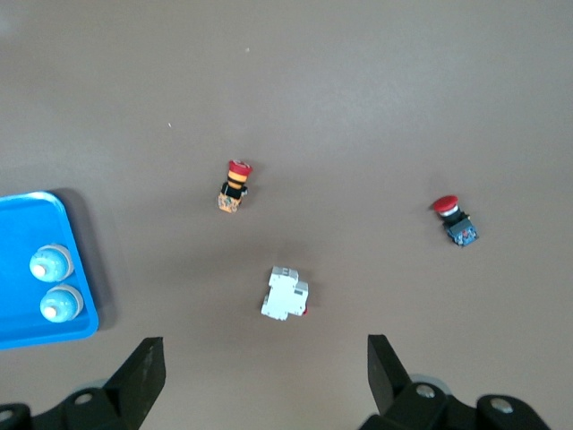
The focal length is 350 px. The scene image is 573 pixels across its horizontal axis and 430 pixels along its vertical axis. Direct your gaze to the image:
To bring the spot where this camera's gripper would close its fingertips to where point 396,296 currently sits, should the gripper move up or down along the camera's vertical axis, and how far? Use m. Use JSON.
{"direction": "down", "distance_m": 0.077}

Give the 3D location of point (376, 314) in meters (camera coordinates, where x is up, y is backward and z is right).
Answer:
(-0.172, -0.605, 0.154)

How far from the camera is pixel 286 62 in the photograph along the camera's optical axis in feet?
1.698

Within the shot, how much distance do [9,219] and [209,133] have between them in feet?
1.262

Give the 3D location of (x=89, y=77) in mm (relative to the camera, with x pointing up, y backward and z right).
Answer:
(216, -534, -309)

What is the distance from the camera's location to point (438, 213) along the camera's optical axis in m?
0.559

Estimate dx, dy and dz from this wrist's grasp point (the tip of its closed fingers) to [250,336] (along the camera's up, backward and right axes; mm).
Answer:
(-157, -460, -58)

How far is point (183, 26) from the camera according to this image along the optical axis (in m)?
0.512

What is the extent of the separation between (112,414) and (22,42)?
2.122ft

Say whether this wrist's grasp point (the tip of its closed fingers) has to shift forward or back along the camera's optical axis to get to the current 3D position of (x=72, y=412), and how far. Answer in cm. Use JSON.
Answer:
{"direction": "back", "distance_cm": 6.6}

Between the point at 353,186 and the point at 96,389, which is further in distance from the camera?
the point at 353,186

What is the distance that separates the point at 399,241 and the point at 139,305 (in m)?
0.469

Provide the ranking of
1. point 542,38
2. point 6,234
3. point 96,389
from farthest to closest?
1. point 6,234
2. point 542,38
3. point 96,389

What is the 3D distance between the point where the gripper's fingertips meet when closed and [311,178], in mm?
412

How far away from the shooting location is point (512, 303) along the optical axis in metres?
0.588

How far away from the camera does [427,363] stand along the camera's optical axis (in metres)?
0.621

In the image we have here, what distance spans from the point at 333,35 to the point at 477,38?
0.685 feet

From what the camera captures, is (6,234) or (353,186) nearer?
(353,186)

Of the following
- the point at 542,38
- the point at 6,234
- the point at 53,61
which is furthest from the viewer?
the point at 6,234

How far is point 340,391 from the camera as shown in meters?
0.642

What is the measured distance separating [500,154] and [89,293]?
0.707 m

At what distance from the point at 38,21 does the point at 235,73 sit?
1.011ft

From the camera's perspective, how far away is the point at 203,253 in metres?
0.592

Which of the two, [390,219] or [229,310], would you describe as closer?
[390,219]

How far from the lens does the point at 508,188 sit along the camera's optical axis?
1.788ft

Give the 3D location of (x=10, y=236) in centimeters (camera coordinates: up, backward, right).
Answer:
(-3.6, -59.8, -48.5)

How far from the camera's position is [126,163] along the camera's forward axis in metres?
0.562
